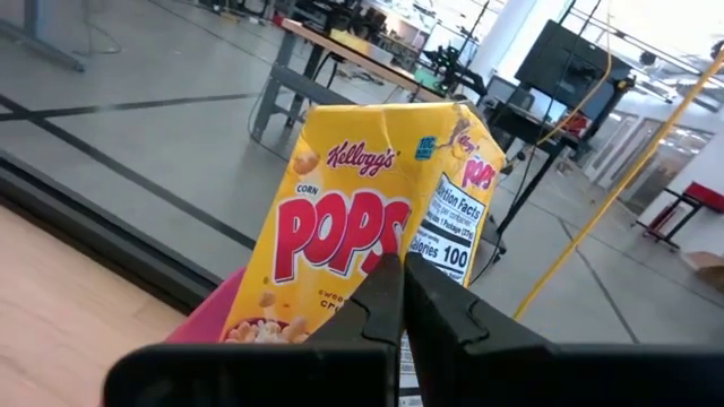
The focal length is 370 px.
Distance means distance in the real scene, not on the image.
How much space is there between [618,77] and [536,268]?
5.081 ft

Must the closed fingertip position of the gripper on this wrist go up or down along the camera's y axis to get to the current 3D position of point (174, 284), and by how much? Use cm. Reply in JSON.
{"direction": "down", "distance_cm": 2.7}

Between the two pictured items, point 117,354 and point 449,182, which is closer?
point 449,182

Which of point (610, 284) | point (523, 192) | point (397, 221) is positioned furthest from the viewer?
point (610, 284)

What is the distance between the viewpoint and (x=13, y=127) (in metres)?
1.637

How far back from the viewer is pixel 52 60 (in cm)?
230.6

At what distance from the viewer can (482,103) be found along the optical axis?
8.734 feet

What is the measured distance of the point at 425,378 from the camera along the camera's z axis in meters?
0.079

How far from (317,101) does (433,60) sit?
33.01 inches

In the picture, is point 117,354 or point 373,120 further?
point 117,354

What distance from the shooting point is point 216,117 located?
2.703m

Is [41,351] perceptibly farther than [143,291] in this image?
No

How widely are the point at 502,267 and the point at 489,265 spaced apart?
168 millimetres

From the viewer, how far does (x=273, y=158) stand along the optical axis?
252.7cm

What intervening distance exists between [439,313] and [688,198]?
747.3 cm

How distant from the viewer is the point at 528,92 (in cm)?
233.7

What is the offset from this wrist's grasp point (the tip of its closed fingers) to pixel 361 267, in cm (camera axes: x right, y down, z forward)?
(-1.1, 0.1, 0.8)

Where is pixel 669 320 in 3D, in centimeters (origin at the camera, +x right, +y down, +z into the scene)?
(285.1, 107.9, 338.9)

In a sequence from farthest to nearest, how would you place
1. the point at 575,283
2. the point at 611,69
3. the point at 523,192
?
the point at 575,283 > the point at 523,192 > the point at 611,69

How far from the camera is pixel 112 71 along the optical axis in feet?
8.333

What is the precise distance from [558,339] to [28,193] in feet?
8.309

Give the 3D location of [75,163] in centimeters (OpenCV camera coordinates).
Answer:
(-130.1, -18.9, 162.9)

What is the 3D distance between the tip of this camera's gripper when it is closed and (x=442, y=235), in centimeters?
2.1

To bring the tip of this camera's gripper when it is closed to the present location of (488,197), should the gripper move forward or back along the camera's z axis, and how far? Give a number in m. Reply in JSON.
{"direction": "forward", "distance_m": 0.027}

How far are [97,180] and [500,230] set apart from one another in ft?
8.351

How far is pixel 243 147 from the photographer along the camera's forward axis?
8.145ft

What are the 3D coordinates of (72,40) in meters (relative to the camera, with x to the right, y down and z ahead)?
(-2.144, -1.215, 2.663)
